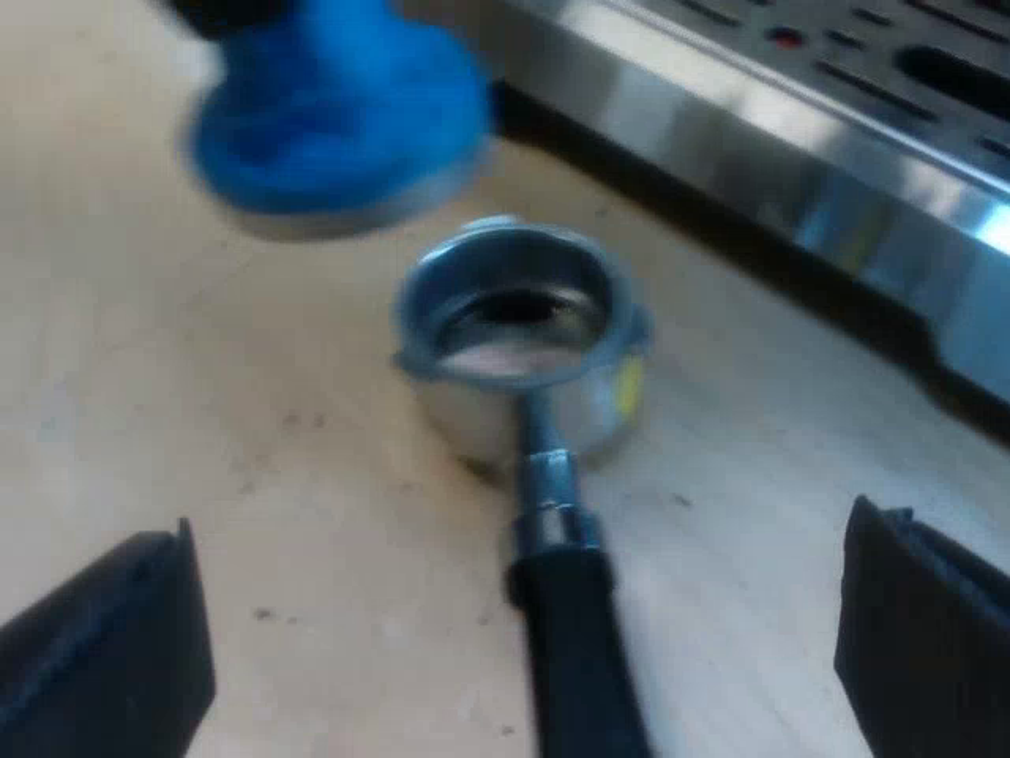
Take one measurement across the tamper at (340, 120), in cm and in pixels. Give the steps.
Real size ≈ 4.8 cm
Edge pixels: (193, 120), (490, 120)
Size in the image = 490 − 193 = 297 px
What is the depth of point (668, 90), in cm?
27.4
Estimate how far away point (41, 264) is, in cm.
29.4
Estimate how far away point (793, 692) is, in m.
0.213
